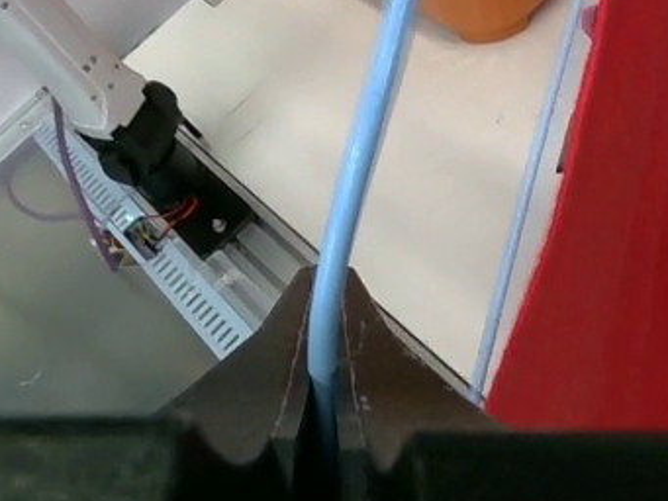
How far apart are the surface at <89, 87> and the surface at <255, 245> in real space, point to point? Measure in centimeters.
21.5 centimetres.
How far apart are the surface at <486, 376> and the surface at <169, 0> in real space, point to point? Measure in centimeters.
67.3 centimetres.
How far apart are the surface at <402, 261> and the surface at <565, 75> in real space, point to point? Measure in centimeters.
23.1 centimetres.
Estimate the camera's range to the surface at <255, 245>. Measure in centimeters.
73.1 centimetres.
Depth reading at the surface at <263, 116>? Measure in centimeters.
81.5 centimetres.
